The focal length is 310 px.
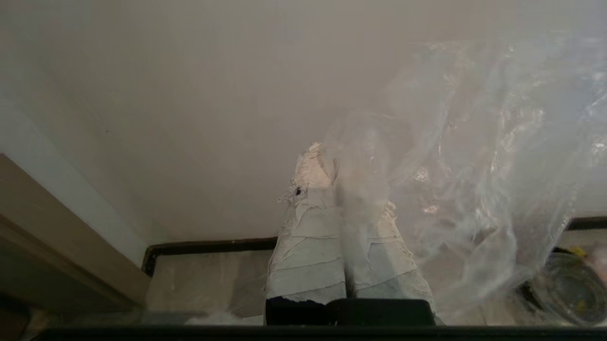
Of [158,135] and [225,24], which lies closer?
[225,24]

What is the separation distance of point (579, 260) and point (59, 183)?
115.2 cm

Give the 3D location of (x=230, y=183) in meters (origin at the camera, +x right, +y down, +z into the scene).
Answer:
(-0.156, 0.024, 0.656)

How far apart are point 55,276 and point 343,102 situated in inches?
24.97

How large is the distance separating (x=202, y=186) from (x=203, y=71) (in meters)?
0.289

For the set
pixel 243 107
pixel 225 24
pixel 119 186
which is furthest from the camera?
pixel 119 186

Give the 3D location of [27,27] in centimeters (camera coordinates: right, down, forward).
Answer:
(-35.1, -18.4, 39.0)

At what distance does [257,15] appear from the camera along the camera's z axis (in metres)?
0.386

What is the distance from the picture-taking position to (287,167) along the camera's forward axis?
62.0 cm

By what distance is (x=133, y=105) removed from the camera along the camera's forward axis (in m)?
0.487

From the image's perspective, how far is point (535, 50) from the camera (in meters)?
0.433

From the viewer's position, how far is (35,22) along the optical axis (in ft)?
1.262

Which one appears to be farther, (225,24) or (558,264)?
(558,264)

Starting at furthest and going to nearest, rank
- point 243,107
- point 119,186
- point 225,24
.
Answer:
point 119,186 > point 243,107 > point 225,24

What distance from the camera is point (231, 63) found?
0.436 meters

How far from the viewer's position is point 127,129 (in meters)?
0.526

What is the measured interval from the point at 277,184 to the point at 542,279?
67.3 cm

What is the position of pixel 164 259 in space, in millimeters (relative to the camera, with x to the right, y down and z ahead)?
(-392, 248, 863)

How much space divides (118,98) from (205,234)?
45.2 cm

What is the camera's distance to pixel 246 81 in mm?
459

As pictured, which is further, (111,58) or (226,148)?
(226,148)

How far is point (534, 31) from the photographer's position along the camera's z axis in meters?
0.414

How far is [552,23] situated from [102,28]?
1.948 feet
